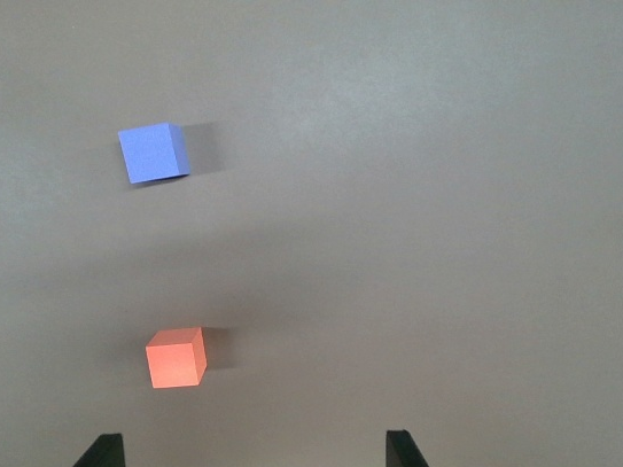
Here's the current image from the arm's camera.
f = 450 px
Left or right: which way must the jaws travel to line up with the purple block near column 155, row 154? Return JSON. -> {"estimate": "left"}
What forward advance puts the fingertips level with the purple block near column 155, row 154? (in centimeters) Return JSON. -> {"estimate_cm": 36.7}
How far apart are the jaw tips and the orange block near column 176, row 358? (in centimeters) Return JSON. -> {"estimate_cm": 43.8}
